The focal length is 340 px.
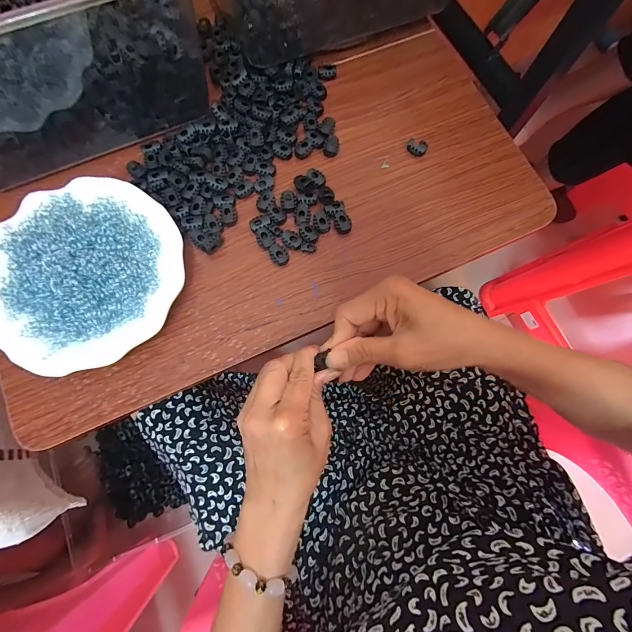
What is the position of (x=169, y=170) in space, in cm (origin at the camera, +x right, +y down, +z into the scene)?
(-15.5, -15.4, 35.7)

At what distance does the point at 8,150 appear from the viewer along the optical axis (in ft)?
1.061

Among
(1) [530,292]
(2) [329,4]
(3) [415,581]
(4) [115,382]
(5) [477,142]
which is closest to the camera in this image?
(3) [415,581]

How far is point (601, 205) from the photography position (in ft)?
2.826

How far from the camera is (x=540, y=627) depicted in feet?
0.580

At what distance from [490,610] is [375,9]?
1.778 feet

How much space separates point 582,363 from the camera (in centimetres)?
26.8

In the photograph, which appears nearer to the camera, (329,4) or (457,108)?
(329,4)

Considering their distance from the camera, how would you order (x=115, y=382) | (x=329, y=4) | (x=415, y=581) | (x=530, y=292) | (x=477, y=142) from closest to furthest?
1. (x=415, y=581)
2. (x=115, y=382)
3. (x=329, y=4)
4. (x=477, y=142)
5. (x=530, y=292)

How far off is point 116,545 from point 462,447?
28.32 inches

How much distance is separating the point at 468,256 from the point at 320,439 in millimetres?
245

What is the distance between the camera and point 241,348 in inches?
12.97

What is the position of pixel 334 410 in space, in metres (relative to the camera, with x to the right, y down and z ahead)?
(0.030, 0.150, 0.530)

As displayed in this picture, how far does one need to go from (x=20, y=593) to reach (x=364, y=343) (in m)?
0.769

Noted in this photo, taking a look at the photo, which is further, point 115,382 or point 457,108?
point 457,108

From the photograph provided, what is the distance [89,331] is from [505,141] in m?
0.479

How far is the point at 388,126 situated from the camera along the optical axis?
0.388 m

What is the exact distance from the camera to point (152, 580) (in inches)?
23.76

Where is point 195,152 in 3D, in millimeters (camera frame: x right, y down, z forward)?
(-128, -172, 354)

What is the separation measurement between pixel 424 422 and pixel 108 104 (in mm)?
491

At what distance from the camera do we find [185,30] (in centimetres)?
32.3

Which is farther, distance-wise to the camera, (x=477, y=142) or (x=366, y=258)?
(x=477, y=142)

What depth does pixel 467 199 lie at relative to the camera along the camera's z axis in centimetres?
37.2
